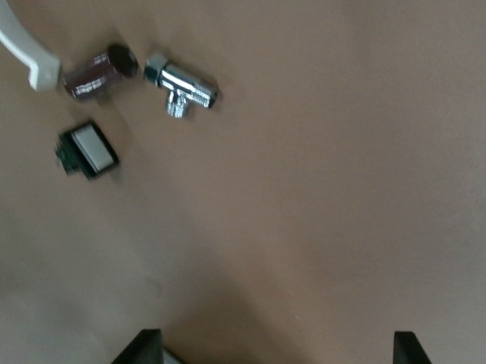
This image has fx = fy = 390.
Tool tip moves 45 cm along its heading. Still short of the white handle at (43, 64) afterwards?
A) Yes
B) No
B
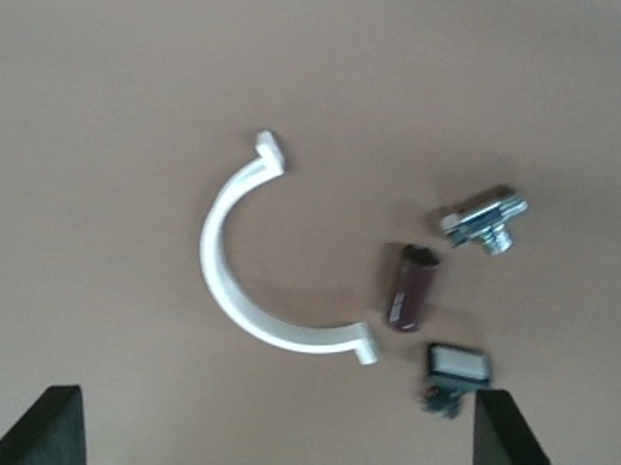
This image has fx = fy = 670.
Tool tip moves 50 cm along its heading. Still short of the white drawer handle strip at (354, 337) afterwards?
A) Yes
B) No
B
